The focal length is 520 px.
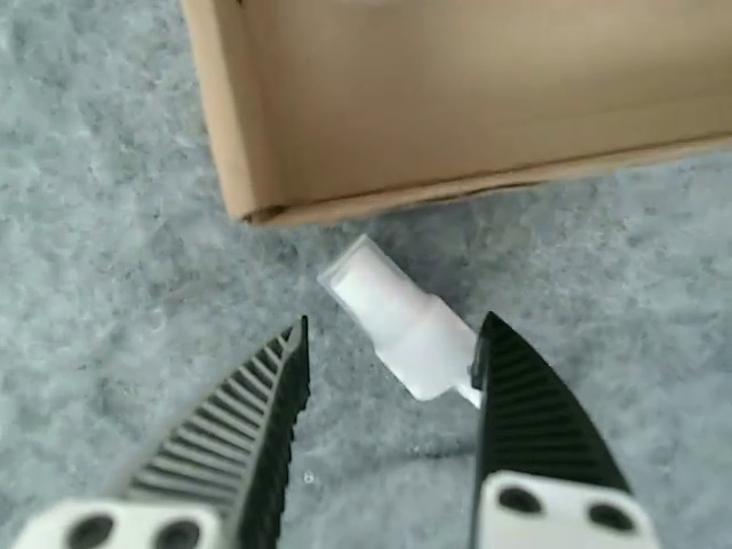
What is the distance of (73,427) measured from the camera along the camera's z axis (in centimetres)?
13.9

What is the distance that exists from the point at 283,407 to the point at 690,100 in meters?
0.13

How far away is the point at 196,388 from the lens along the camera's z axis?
13.8 cm

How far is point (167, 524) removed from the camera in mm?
70

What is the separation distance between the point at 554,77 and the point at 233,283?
0.10 metres

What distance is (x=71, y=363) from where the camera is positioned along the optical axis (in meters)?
0.14

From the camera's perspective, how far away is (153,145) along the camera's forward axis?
13.0cm

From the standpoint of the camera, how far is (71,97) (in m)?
0.13

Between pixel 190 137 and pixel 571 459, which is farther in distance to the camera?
pixel 190 137

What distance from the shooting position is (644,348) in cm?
13.9

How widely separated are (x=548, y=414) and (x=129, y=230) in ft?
0.35

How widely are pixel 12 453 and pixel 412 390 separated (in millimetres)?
109

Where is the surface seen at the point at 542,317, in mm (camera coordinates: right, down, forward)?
(47, 10, 137)

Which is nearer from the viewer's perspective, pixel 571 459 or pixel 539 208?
pixel 571 459

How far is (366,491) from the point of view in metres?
0.14

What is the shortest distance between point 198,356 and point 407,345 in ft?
0.18

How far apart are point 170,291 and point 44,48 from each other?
0.07m

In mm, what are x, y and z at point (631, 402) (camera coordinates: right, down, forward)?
(73, 33, 141)

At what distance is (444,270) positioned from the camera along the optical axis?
13.6cm

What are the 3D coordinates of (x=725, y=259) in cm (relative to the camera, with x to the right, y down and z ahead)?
(9.4, -0.5, 13.5)

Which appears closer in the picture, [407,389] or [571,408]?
[571,408]
